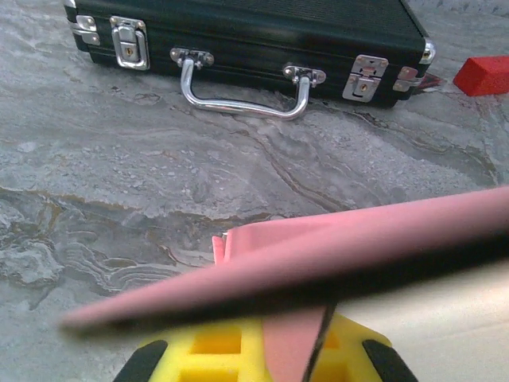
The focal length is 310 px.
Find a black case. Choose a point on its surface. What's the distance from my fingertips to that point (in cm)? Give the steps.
Where the fingertips would meet: pixel (262, 309), depth ≈ 9.3 cm
Black case: pixel (361, 51), depth ≈ 24.7 cm
Ahead = object depth − fingertip depth = 24.7 − 9.3 = 15.4 cm
Right of the fingertips ≈ 8.1 cm
Down from the fingertips ≈ -14.7 cm
Straight-line distance = √(ahead² + right² + down²) = √(15.4² + 8.1² + (-14.7)²) = 22.8 cm
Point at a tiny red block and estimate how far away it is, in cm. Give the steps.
Pixel: (483, 76)
Edges: (480, 57), (482, 95)
Span in pixels = √((482 − 480)² + (95 − 57)²) = 38 px
True span ≈ 3.9 cm
Distance = focal length × true span / span in pixels = 310 × 3.9 / 38 = 31.8 cm
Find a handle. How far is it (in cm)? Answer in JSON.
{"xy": [305, 77], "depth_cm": 25.4}
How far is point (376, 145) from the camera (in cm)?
26.1
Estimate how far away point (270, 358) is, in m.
0.058
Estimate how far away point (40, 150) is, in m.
0.210
